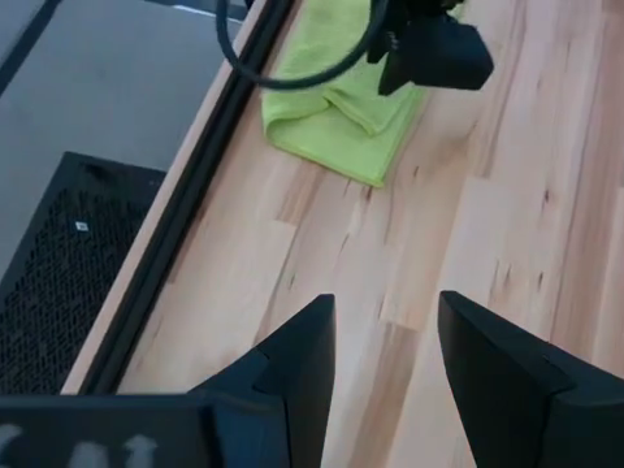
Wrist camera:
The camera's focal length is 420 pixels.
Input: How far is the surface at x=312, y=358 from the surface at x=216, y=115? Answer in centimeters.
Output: Approximately 38.1 cm
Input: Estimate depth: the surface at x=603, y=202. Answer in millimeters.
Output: Approximately 348 mm
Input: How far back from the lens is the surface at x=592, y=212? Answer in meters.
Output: Approximately 0.347 m
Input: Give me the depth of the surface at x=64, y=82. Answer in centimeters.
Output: Approximately 160.4 cm
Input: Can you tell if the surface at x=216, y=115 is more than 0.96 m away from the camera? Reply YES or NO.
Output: NO
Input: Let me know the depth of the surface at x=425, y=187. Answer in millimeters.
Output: Approximately 377 mm
